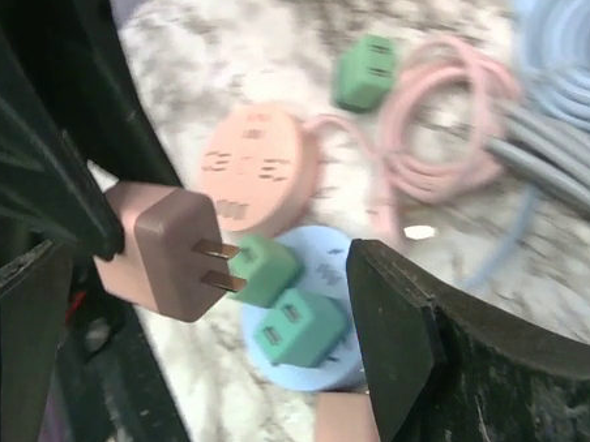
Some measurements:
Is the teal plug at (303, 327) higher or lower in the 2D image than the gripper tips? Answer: lower
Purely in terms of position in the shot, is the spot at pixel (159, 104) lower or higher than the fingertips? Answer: higher
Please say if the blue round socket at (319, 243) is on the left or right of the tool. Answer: right
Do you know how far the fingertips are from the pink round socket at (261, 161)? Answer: 29.2 cm
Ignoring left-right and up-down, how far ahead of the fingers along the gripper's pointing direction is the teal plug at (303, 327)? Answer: 5.5 cm
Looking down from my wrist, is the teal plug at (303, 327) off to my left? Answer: no
